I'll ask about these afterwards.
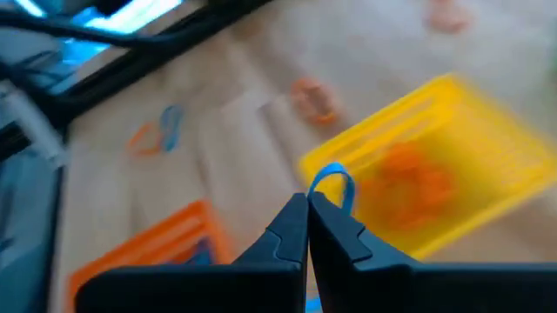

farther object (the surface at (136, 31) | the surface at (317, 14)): the surface at (136, 31)
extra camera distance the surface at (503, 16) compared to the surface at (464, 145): 6.8 cm
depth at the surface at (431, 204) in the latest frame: 23.1 cm
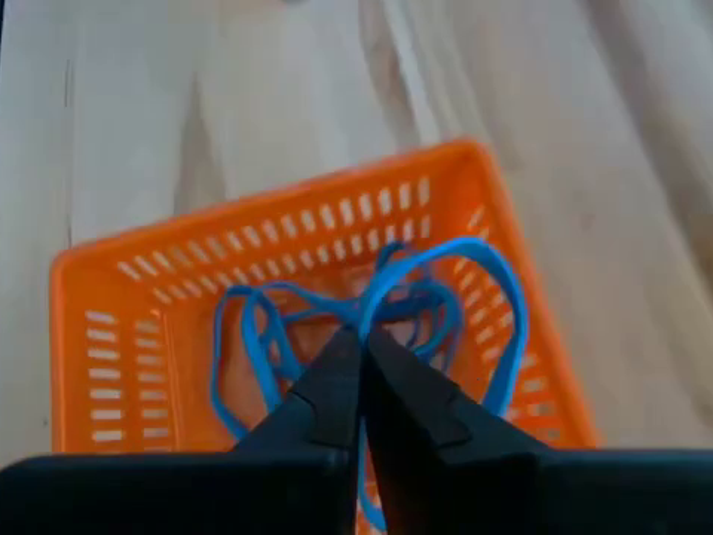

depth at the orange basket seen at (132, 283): 17.9 cm
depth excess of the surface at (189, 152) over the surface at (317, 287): 3.2 cm
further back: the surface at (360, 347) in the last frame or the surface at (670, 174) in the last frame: the surface at (670, 174) in the last frame
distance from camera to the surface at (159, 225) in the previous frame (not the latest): 25.9 cm
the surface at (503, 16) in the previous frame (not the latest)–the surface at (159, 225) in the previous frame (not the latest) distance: 43.2 cm
